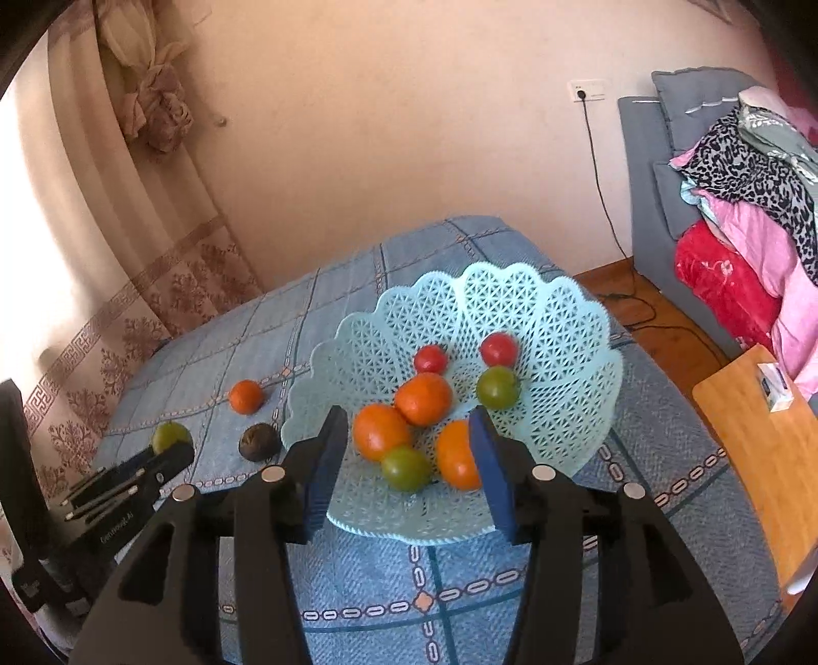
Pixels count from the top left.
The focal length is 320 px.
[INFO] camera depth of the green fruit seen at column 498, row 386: 7.5 in
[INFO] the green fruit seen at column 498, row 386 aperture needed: 1.1 in
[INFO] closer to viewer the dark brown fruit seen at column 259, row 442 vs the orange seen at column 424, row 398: the orange
